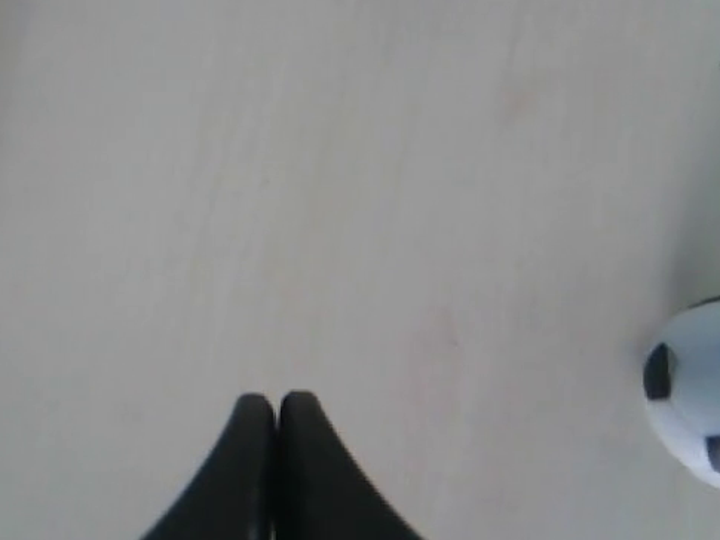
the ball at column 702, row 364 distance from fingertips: 0.07 m.
